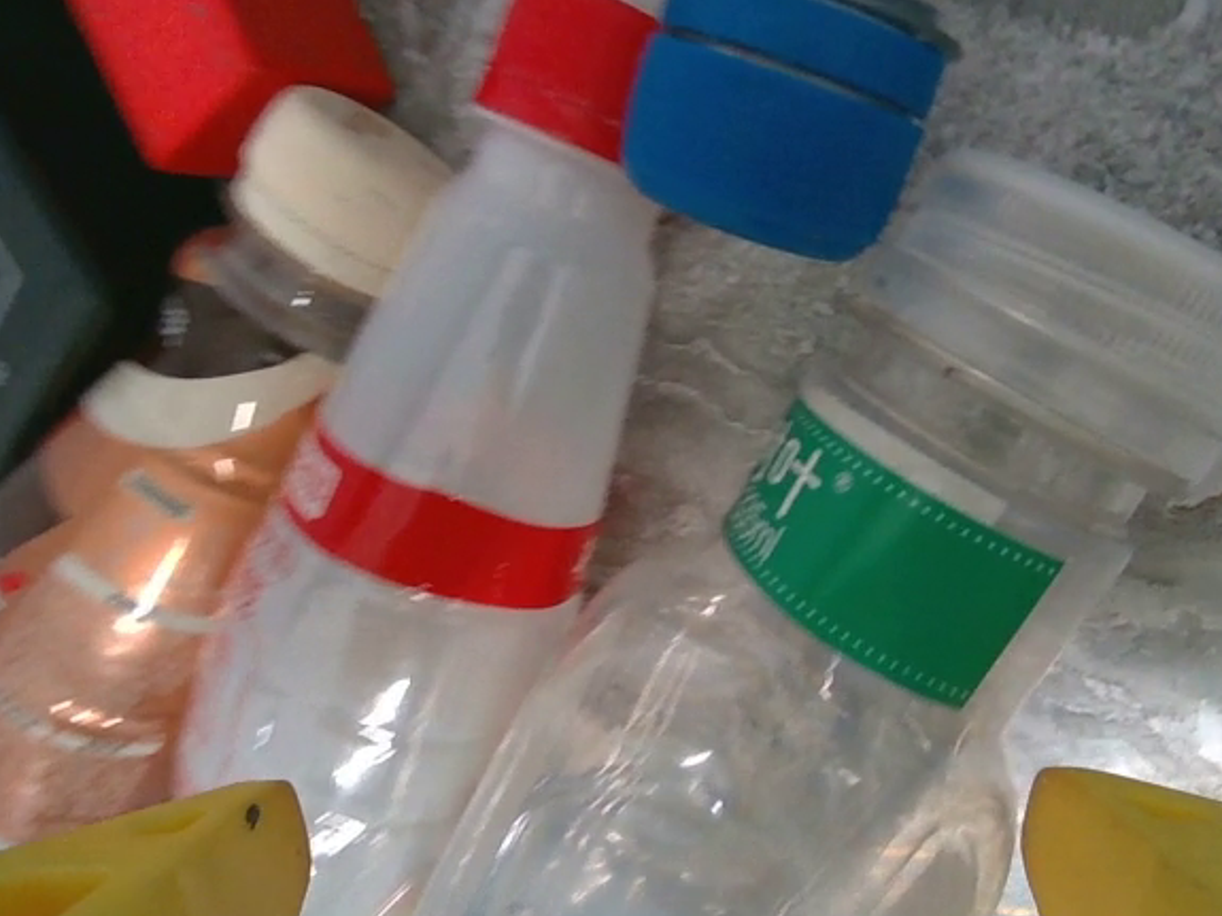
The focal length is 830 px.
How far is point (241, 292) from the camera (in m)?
0.12
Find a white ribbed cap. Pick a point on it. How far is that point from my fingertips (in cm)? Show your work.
Where the fingertips would meet: pixel (666, 816), depth ~ 9.3 cm
White ribbed cap: pixel (336, 183), depth ~ 11.5 cm
Forward = object depth - fingertip depth = 11.5 - 9.3 = 2.2 cm
Right of the fingertips ~ -4.6 cm
Down from the fingertips ~ -8.0 cm
Total distance = sqrt(forward**2 + right**2 + down**2) = sqrt(2.2**2 + (-4.6)**2 + (-8.0)**2) = 9.5 cm
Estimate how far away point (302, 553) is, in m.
0.11
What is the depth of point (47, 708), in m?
0.14
